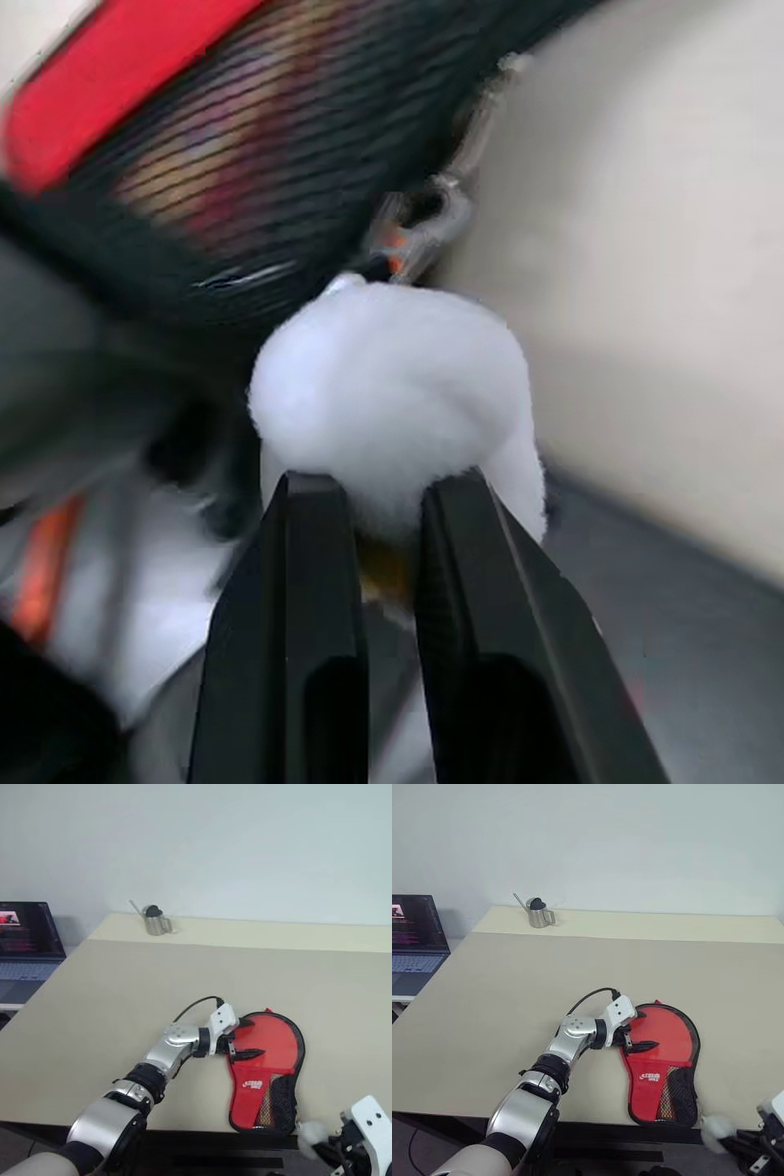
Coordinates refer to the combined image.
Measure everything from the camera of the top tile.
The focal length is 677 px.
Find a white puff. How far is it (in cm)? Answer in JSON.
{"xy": [390, 403], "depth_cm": 8.5}
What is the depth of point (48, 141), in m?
0.17
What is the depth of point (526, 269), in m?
0.15
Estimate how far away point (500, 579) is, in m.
0.07
